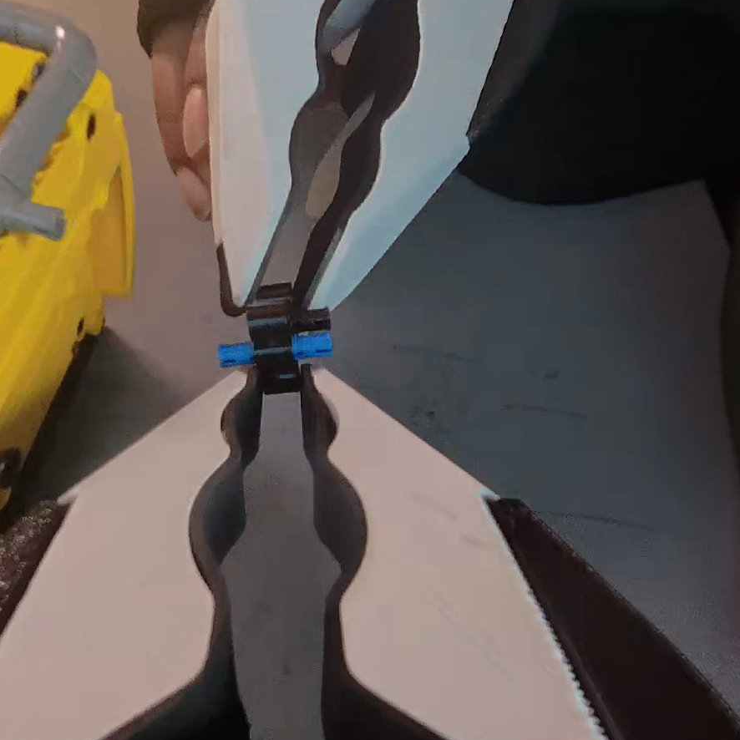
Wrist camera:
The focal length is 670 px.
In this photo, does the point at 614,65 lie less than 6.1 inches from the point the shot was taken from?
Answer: no
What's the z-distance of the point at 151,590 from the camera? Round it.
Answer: around 3 inches
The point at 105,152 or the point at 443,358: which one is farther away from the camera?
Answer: the point at 443,358
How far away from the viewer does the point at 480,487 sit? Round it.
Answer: around 4 inches
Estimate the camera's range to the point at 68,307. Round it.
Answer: around 6 inches
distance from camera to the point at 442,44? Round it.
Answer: around 7 inches
